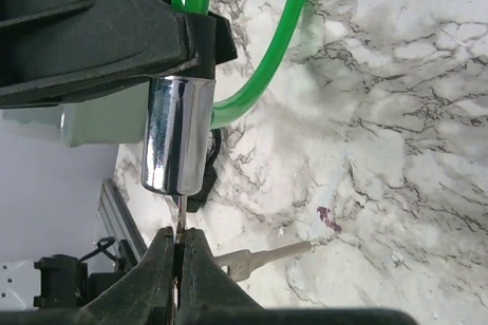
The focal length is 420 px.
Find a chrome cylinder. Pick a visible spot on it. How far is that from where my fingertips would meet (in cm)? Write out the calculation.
Where the fingertips would meet: pixel (185, 237), depth ≈ 14.9 cm
Chrome cylinder: pixel (181, 100), depth ≈ 12.9 cm
Ahead = object depth − fingertip depth = 12.9 − 14.9 = -2.0 cm
Right of the fingertips ≈ -0.1 cm
Down from the fingertips ≈ -4.5 cm
Total distance = √(ahead² + right² + down²) = √((-2.0)² + (-0.1)² + (-4.5)²) = 4.9 cm
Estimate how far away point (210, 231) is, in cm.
41.1
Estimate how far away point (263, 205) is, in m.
0.33
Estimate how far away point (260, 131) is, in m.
0.34
